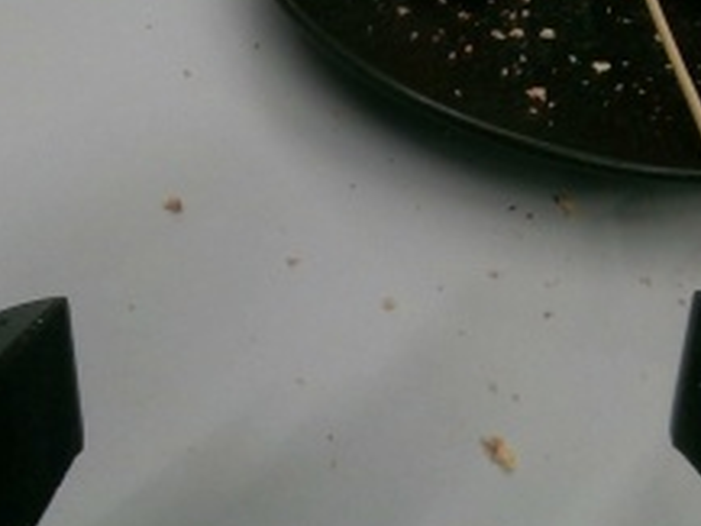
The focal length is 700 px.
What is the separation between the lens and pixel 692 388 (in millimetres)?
95

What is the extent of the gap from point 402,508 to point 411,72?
0.102 metres

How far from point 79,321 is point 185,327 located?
0.89 inches

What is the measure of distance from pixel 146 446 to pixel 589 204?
123 millimetres

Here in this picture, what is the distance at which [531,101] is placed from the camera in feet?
0.592

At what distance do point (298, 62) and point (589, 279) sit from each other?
9.9 cm

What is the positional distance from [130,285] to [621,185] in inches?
4.98

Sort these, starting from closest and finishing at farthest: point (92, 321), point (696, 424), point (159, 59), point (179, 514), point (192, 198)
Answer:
point (696, 424)
point (179, 514)
point (92, 321)
point (192, 198)
point (159, 59)

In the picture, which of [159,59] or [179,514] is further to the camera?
[159,59]

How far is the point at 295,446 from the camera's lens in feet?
0.439

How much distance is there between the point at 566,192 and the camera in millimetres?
184

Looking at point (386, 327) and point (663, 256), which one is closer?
point (386, 327)

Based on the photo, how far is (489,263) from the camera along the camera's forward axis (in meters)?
0.167

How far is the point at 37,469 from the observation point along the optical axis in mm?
79

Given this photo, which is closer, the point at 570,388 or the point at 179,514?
the point at 179,514

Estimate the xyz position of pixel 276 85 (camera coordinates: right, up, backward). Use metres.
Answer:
(-0.021, 0.049, -0.194)

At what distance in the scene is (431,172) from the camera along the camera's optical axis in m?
0.182

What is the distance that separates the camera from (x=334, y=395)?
142 millimetres

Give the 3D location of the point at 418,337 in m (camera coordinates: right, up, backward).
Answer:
(0.014, -0.016, -0.153)

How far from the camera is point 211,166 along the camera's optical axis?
17.4cm

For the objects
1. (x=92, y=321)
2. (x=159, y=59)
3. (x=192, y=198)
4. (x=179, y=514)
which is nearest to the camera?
(x=179, y=514)

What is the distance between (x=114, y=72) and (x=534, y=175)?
0.381ft

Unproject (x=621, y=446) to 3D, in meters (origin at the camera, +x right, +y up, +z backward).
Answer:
(0.054, -0.037, -0.143)
